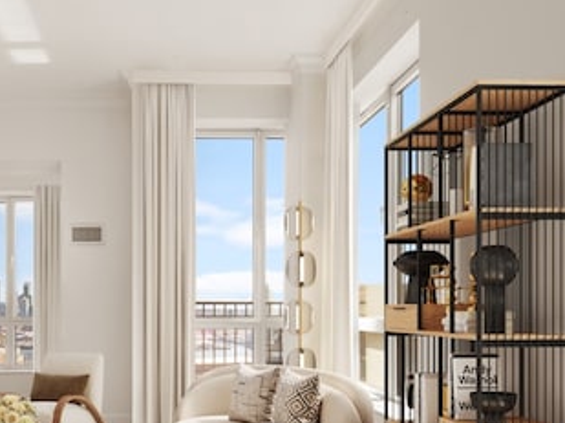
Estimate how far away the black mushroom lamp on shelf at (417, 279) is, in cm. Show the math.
Opposite edges: (392, 263), (449, 263)
Real span: about 24.4 cm
Span in the image = 449 - 392 = 57 px
Focal length: about 780 px
Distance from the camera = focal length * real span / span in the image = 780 * 24.4 / 57 = 333.9 cm
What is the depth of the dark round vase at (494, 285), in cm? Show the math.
Opposite edges: (495, 244), (495, 334)
Real span: about 31.5 cm
Span in the image = 334 - 244 = 90 px
Distance from the camera = focal length * real span / span in the image = 780 * 31.5 / 90 = 273.0 cm
